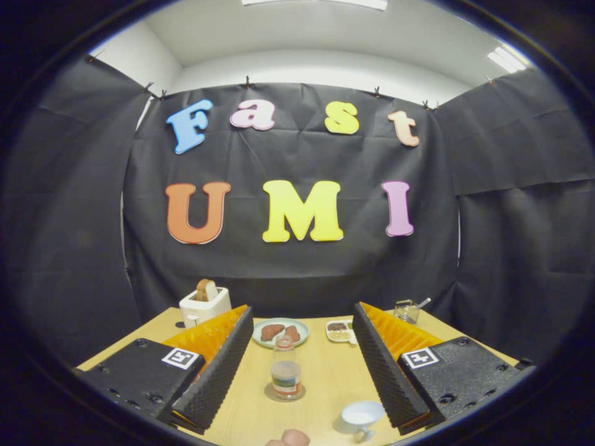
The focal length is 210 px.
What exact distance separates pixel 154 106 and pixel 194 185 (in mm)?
750

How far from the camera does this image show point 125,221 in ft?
2.417

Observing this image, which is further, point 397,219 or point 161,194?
point 397,219

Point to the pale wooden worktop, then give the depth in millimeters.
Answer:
(328,374), 365 millimeters

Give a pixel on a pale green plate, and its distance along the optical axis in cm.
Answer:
[280,332], 56.8 cm

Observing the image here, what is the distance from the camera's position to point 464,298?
82.2 cm

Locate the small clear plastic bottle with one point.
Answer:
[286,370]

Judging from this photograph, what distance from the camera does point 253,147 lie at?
0.894m

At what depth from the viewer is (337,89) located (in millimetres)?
995

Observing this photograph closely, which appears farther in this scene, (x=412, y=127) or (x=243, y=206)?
(x=412, y=127)

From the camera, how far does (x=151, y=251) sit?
75.9cm

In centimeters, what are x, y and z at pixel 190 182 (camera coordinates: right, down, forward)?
(-48.6, -21.3, 84.1)

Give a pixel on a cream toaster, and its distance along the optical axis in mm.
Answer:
(204, 305), 533 mm

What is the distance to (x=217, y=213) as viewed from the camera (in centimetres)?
83.6

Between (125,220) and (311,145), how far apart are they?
0.988 meters

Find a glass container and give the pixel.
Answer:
[407, 310]

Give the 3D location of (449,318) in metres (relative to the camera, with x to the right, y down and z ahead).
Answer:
(0.941, 0.670, 0.894)

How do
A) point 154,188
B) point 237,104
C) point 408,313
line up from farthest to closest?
point 237,104 → point 154,188 → point 408,313

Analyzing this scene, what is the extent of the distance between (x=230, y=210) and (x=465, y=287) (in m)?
1.326

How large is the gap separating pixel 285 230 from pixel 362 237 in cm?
34.1

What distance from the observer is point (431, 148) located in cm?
100.7

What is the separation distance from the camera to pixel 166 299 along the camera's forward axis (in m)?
0.767

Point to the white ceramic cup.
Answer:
[360, 417]
